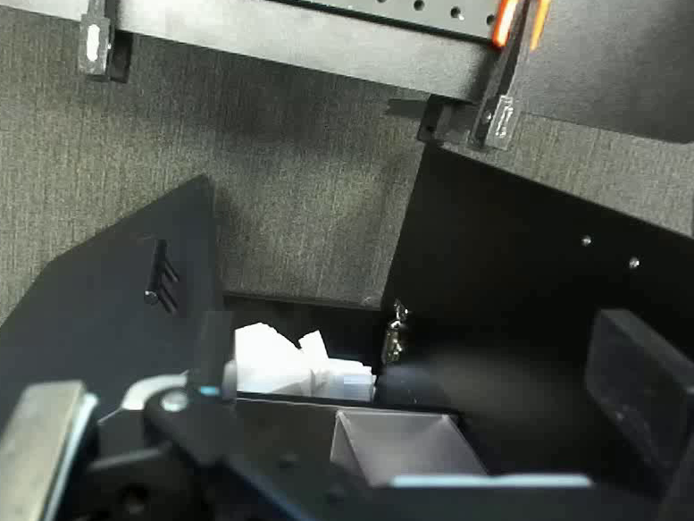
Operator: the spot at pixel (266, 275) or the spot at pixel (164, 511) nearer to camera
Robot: spot at pixel (164, 511)
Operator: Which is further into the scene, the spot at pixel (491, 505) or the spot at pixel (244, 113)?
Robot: spot at pixel (244, 113)
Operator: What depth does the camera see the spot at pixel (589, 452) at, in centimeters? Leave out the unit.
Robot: 60.4
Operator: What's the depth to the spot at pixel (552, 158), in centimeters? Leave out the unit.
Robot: 129.0
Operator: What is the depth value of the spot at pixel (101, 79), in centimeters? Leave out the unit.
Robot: 40.8
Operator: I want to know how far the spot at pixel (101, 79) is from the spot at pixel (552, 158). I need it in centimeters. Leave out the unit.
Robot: 104.1
